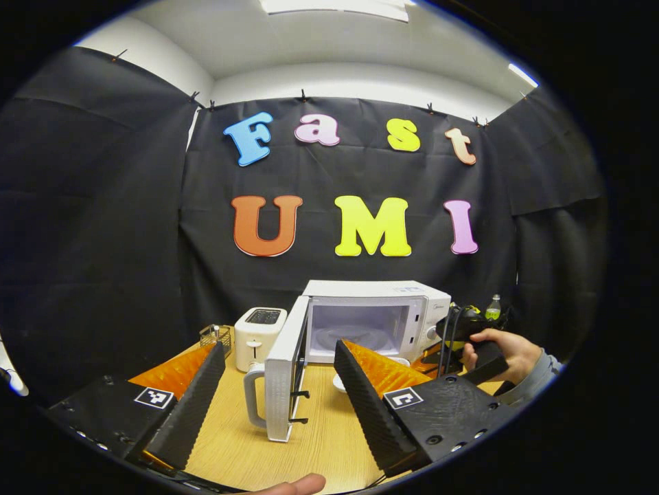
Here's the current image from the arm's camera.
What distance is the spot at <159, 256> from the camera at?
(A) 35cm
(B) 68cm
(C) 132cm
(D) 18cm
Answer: (B)
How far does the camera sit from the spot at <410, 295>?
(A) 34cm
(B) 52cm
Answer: (B)
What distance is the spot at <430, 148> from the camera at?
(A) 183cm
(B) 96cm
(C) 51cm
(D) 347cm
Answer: (B)
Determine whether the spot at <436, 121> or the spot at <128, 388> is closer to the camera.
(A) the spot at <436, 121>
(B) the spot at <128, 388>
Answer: (B)
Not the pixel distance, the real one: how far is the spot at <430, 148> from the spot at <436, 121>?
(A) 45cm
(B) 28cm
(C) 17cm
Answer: (B)
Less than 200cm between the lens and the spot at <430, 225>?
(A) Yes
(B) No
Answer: (A)
